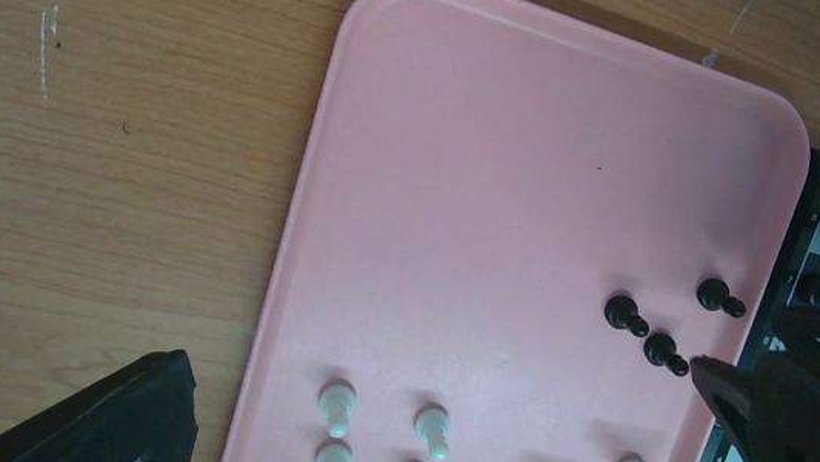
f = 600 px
the black pawn seen at x=714, y=296 side-to-side offset relative to the gripper = Right by 11.6 cm
the pink tray seen at x=513, y=162 side-to-side offset relative to the gripper = Right by 1.7 cm
fingertips to the black pawn seen at x=714, y=296 along approach axis = 16.3 cm
jaw tips to the pink tray seen at x=513, y=162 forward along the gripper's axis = 16.6 cm
